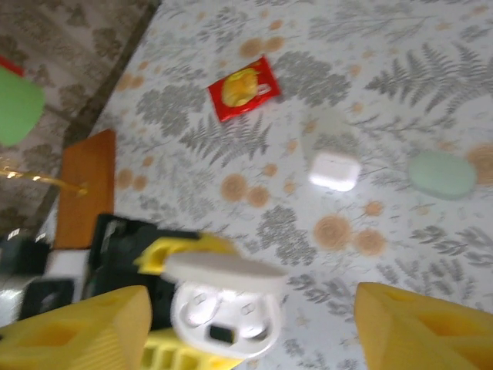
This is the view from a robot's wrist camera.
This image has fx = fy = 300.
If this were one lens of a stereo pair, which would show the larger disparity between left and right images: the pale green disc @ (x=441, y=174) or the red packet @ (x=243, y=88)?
The pale green disc.

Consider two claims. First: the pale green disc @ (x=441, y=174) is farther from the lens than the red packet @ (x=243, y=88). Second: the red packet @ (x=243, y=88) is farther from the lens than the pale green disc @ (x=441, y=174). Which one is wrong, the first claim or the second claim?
The first claim.

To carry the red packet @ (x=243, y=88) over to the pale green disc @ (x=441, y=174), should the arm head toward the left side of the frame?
No.

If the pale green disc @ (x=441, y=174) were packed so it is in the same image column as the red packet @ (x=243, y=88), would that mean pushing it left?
Yes.

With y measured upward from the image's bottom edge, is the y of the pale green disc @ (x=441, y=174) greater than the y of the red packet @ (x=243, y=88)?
No.

